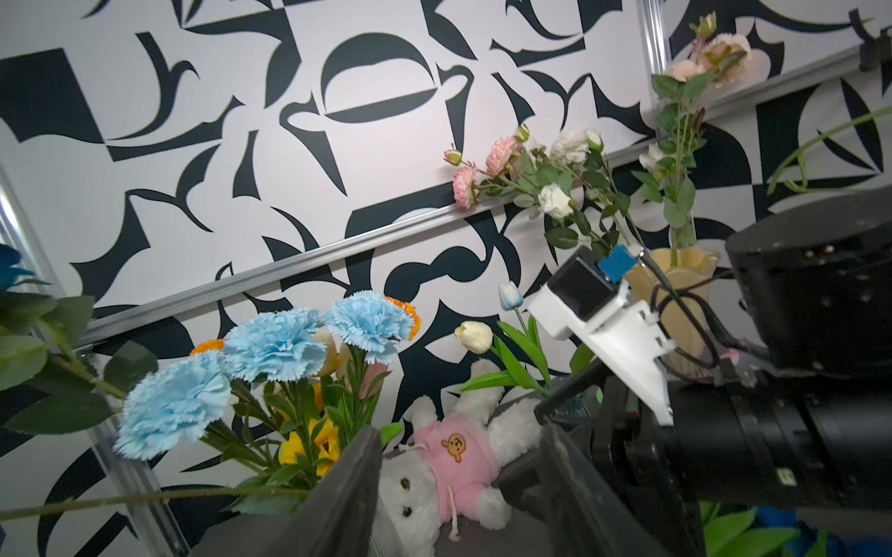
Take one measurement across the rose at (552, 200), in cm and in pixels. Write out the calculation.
Physical size ≈ 5.8 cm
Opposite edges: (542, 190), (568, 216)
Size in pixels = √((568 − 542)² + (216 − 190)²) = 37 px
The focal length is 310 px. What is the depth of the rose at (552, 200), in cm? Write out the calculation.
Distance from the camera = focal length × physical size ÷ size in pixels = 310 × 5.8 ÷ 37 = 48.6 cm
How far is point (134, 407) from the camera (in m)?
0.201
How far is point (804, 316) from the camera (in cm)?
12.4
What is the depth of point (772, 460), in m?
0.136
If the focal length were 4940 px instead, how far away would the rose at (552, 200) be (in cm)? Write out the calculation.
Distance from the camera = focal length × physical size ÷ size in pixels = 4940 × 5.8 ÷ 37 = 774.4 cm
